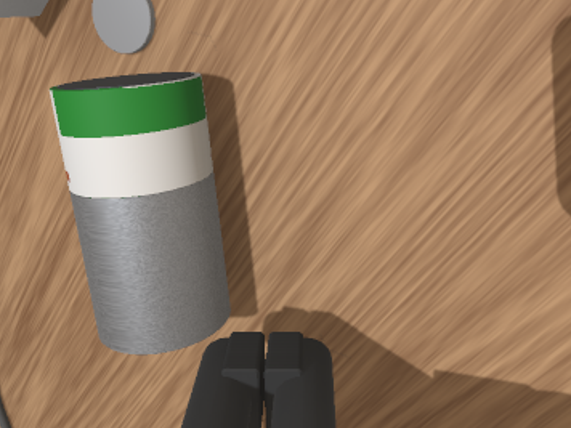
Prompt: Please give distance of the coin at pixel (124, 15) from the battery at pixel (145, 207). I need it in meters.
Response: 0.053 m.

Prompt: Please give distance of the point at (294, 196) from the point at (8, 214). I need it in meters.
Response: 0.104 m.

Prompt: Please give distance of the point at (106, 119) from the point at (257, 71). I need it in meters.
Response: 0.037 m.

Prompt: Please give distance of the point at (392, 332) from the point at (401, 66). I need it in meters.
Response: 0.064 m.

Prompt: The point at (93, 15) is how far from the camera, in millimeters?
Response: 146 mm.

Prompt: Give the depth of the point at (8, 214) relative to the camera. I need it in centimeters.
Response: 19.0 cm.

